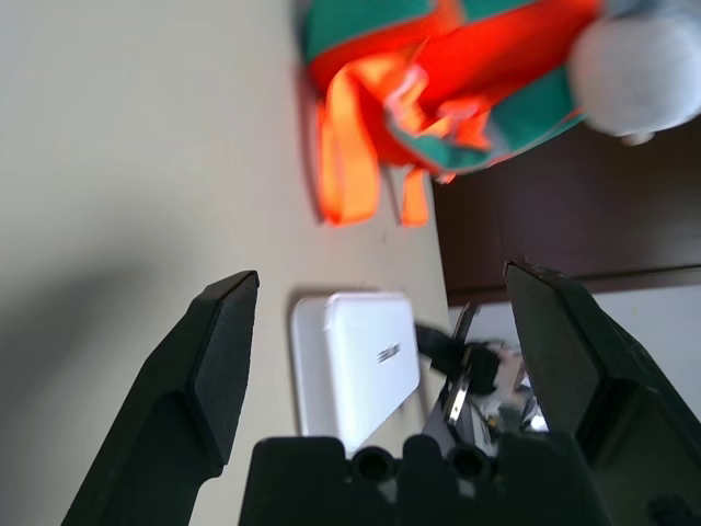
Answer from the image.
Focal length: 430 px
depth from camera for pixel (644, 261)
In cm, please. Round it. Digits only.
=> 163
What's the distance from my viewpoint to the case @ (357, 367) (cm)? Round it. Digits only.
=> 26
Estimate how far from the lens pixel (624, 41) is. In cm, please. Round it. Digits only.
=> 26
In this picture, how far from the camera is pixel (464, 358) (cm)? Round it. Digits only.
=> 46
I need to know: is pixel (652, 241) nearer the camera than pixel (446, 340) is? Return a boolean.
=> False
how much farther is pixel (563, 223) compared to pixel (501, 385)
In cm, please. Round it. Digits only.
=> 129
